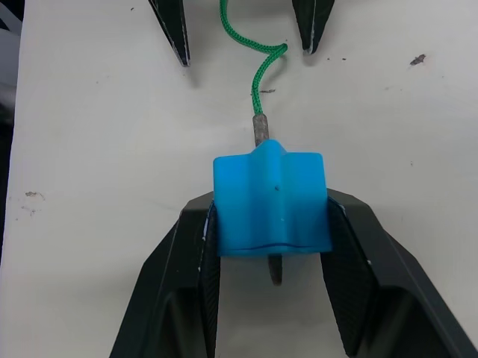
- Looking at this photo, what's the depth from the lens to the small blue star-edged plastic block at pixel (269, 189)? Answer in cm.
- Approximately 7.6 cm.
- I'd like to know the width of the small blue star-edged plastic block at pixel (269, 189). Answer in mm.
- Approximately 32 mm.
